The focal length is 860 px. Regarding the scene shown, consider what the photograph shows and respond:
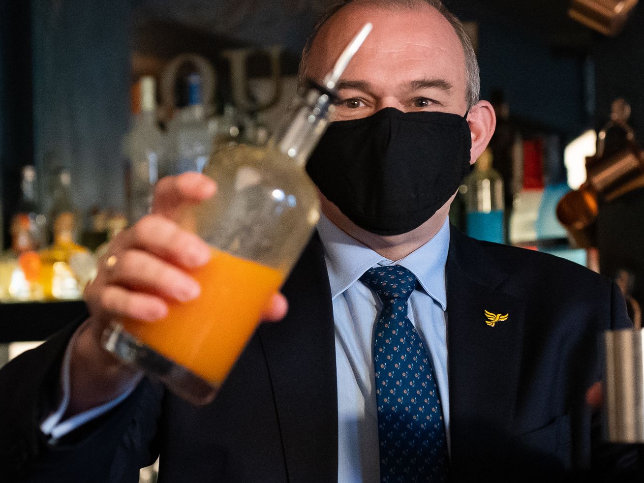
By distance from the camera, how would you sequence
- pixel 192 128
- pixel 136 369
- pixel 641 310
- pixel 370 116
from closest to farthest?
pixel 136 369
pixel 370 116
pixel 641 310
pixel 192 128

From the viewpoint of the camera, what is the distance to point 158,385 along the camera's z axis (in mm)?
1316

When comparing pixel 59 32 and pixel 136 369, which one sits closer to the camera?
pixel 136 369

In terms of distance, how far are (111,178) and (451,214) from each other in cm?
120

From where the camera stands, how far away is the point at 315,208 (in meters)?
0.81

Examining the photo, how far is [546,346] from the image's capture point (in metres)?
1.38

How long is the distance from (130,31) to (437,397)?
6.55ft

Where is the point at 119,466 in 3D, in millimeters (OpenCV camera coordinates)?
(-279, 310, 1213)

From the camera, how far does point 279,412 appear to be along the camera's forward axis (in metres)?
1.32

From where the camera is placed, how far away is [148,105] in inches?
101

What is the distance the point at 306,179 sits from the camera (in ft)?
2.59

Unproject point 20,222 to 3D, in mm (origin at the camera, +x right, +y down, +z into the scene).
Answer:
(-882, -56, 2604)

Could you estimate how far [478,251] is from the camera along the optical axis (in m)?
1.55

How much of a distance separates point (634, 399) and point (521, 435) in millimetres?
555

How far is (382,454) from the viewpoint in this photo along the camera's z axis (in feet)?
4.22

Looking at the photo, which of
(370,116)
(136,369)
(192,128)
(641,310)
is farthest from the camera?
(192,128)

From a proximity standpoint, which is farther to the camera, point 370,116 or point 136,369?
point 370,116

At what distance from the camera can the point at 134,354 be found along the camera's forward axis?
0.75 meters

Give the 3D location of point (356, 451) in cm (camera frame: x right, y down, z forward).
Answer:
(5, 32, 132)

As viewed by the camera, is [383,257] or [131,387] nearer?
[131,387]

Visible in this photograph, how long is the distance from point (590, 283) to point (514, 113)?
1094 mm

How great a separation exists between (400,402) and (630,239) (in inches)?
41.0

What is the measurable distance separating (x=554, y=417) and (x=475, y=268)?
0.29m
